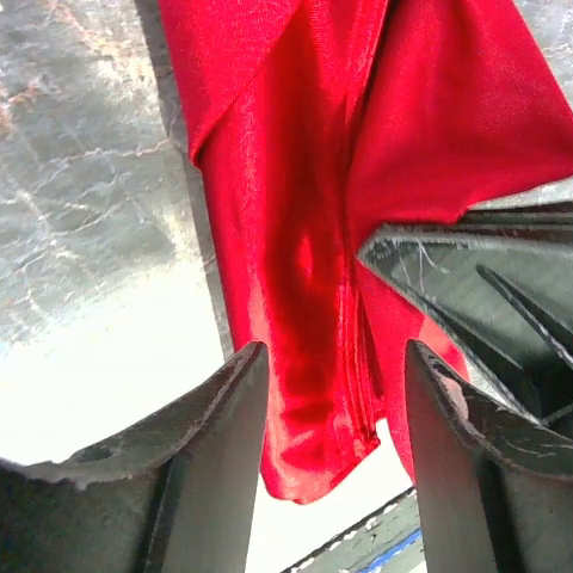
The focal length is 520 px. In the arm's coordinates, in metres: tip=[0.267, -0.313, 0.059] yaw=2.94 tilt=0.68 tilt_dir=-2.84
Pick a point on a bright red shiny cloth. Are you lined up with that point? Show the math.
Bright red shiny cloth: at (376, 116)
Going straight down, the gripper lands at: (267, 291)
Gap right in the image ≈ 0.038 m
Gap up in the image ≈ 0.056 m
Image right, in the arm's axes = (cos(yaw), sin(yaw)) = (cos(2.94), sin(2.94)) = (-0.980, 0.200)
Image up, in the arm's axes = (-sin(yaw), cos(yaw)) = (-0.200, -0.980)
Move = gap right * image right + gap up * image up = 0.038 * (-0.980, 0.200) + 0.056 * (-0.200, -0.980) = (-0.048, -0.047) m
New position = tip + move = (0.267, -0.313) + (-0.048, -0.047) = (0.219, -0.360) m
Length of the move = sqrt((-0.048)^2 + (-0.047)^2) = 0.067 m
Lined up (within 0.02 m)? 0.067 >= 0.02, so no
